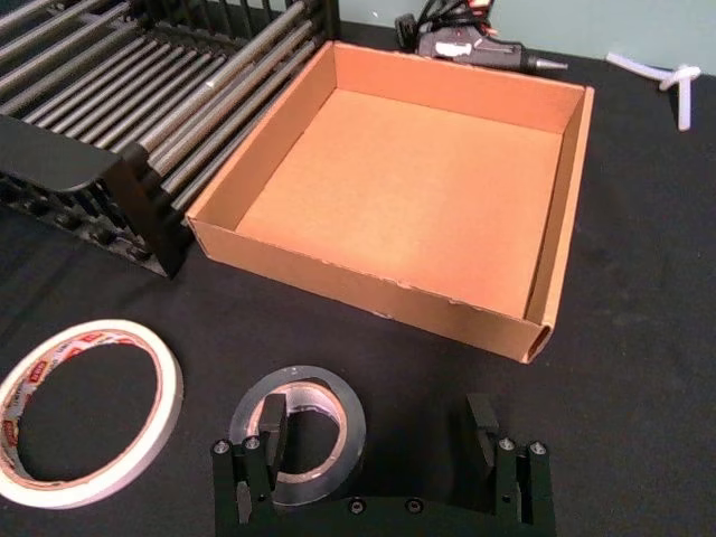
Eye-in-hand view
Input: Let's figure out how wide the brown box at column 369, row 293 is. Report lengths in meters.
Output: I'd put it at 0.202 m.
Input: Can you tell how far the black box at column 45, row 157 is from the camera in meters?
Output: Roughly 0.206 m from the viewpoint.
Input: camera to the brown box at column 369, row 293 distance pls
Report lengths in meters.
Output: Close to 0.234 m.
